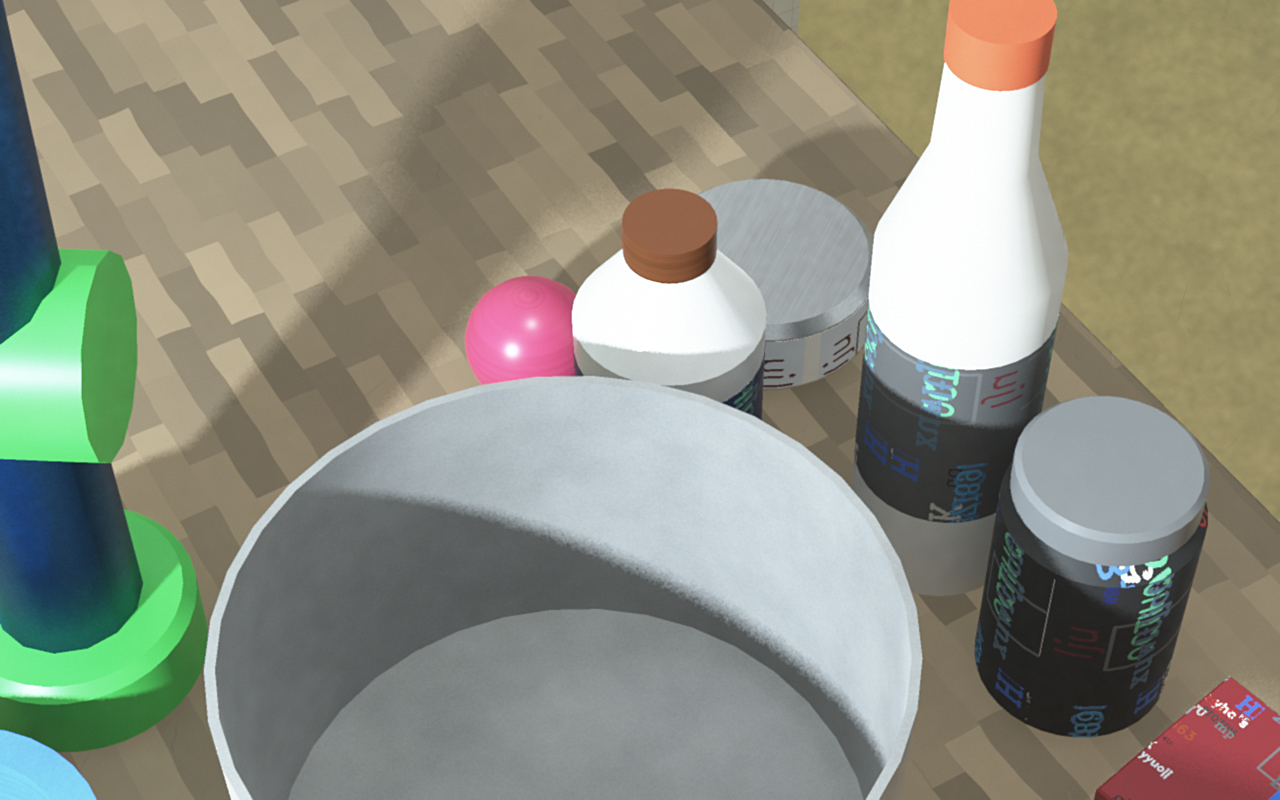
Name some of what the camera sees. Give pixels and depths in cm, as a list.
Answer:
- bottle (962, 302): 71.3 cm
- jar (1091, 565): 71.2 cm

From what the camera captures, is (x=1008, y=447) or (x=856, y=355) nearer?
(x=1008, y=447)

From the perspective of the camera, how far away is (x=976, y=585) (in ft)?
2.683

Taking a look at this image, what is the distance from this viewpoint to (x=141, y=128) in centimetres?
98.2

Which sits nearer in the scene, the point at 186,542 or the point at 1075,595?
the point at 1075,595

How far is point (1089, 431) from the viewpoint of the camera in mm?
727

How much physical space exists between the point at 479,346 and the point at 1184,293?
4.236 feet

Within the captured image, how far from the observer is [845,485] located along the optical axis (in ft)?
2.301

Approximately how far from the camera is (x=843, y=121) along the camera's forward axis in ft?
3.221

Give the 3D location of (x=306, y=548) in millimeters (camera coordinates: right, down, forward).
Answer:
(-101, 45, 721)

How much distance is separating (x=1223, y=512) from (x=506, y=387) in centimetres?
27.6

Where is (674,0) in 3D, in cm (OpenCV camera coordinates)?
(1.5, -17.4, 103.6)

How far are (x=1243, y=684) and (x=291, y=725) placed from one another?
1.031 ft

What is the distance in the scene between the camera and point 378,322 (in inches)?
35.70

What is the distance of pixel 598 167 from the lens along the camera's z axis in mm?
964

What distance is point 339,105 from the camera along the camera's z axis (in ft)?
3.250

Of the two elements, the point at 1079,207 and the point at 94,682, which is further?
the point at 1079,207

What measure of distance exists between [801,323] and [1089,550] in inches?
7.26
